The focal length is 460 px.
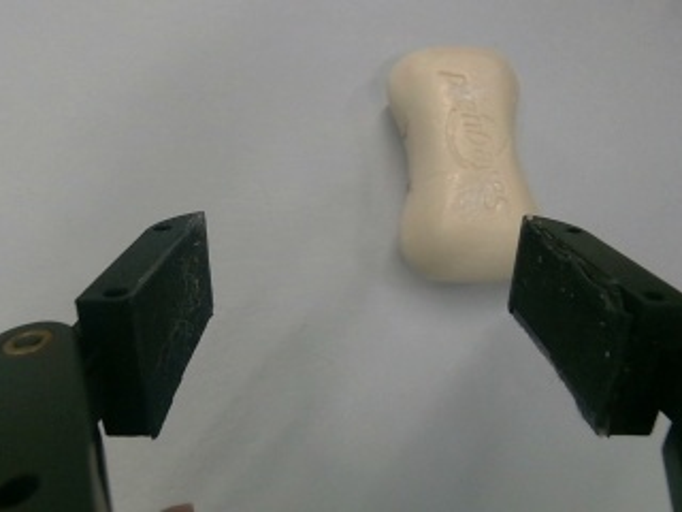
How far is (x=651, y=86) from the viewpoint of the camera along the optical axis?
207mm

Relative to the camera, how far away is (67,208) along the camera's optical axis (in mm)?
182

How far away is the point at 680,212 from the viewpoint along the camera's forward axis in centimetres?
19.2

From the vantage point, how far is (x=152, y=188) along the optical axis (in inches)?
7.29

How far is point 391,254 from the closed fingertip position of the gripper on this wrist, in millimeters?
76

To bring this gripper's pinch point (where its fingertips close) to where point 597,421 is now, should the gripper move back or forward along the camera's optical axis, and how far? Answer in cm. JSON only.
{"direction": "back", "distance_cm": 2.8}

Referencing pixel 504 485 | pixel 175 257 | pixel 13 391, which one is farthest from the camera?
pixel 504 485

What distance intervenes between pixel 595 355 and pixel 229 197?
144mm

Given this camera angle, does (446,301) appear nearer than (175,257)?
No

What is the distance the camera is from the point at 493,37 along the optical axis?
0.685 feet

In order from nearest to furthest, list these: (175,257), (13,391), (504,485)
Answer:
(13,391) → (175,257) → (504,485)

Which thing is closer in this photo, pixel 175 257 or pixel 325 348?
pixel 175 257

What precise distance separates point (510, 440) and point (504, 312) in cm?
4.6

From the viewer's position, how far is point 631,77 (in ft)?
0.680

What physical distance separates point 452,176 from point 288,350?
0.281 ft

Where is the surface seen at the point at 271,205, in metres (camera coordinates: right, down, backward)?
(-0.028, -0.020, -0.185)

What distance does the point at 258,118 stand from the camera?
195 mm

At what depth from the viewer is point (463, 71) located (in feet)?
0.563

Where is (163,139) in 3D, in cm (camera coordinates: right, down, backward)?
(-7.4, -4.8, -19.1)

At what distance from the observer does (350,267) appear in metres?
0.180

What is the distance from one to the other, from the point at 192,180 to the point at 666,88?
0.210 metres

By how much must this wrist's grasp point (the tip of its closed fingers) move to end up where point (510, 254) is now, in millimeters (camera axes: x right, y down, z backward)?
(54, 4, -50)

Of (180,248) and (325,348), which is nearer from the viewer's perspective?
(180,248)

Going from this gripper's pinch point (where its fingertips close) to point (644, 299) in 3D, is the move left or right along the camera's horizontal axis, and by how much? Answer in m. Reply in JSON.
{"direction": "right", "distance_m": 0.045}

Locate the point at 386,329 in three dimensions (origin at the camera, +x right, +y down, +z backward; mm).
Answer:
(17, 28, -174)

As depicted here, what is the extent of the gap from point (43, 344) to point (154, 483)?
0.110 metres

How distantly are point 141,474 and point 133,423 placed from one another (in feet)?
0.324
